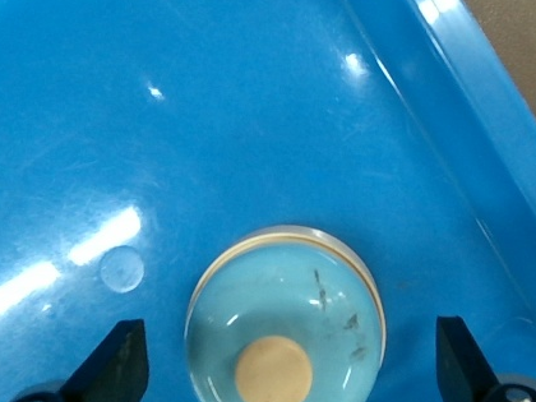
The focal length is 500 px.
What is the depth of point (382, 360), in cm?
16.6
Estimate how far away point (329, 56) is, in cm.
17.1
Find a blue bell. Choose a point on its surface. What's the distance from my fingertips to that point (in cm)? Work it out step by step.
Where the fingertips would meet: pixel (290, 327), depth ≈ 16.4 cm
Blue bell: pixel (285, 338), depth ≈ 13.2 cm
Ahead = object depth − fingertip depth = 13.2 − 16.4 = -3.2 cm
Right of the fingertips ≈ 0.1 cm
Down from the fingertips ≈ -0.8 cm
Total distance = √(ahead² + right² + down²) = √((-3.2)² + 0.1² + (-0.8)²) = 3.3 cm
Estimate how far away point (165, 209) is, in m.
0.171
